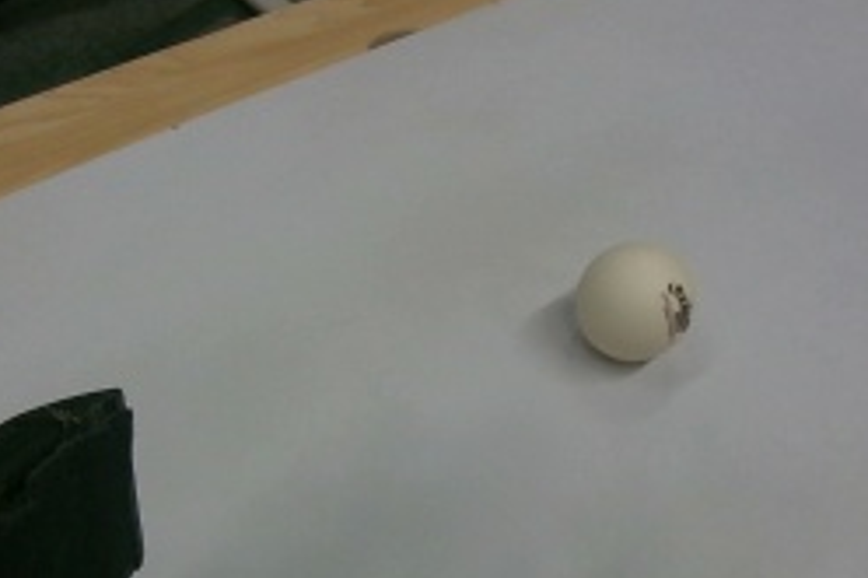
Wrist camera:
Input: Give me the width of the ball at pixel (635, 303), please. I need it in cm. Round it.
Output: 4 cm
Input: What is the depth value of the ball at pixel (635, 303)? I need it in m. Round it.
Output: 0.25 m
